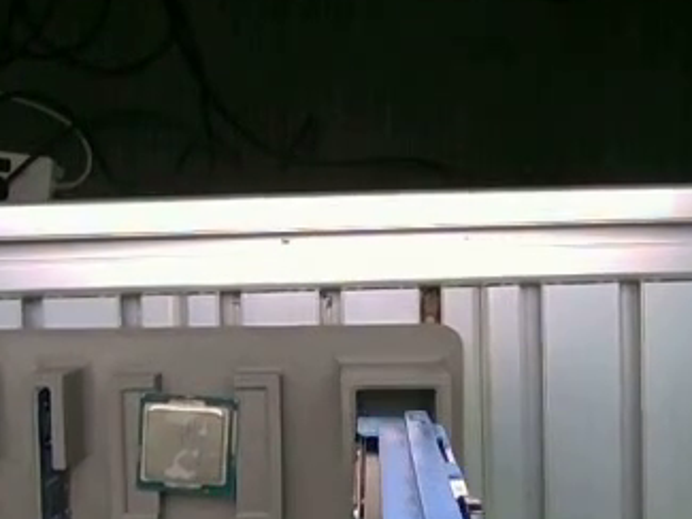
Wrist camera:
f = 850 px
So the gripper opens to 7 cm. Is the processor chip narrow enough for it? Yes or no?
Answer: Yes.
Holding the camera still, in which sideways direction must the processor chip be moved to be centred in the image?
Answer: Right.
